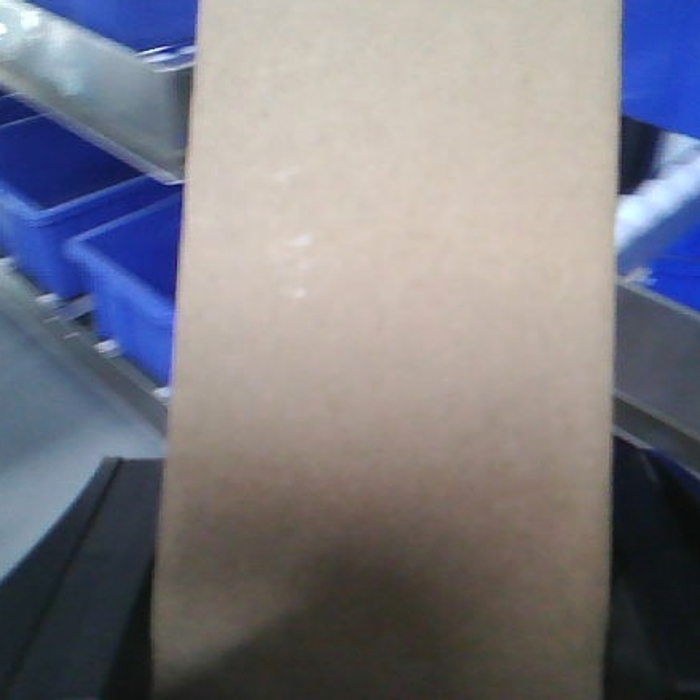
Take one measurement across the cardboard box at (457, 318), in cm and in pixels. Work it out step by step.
Physical size ≈ 4.7 cm
Endpoints: (179, 312), (613, 322)
Apparent size = √((613 − 179)² + (322 − 312)²) = 434 px
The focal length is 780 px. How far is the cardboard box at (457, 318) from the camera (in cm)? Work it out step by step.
Distance from the camera = focal length × physical size / apparent size = 780 × 4.7 / 434 = 8.4 cm
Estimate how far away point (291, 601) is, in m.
0.082
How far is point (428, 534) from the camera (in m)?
0.084
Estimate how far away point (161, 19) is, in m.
0.660
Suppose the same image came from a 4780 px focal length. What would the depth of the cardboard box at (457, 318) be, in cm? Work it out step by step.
Distance from the camera = focal length × physical size / apparent size = 4780 × 4.7 / 434 = 51.8 cm
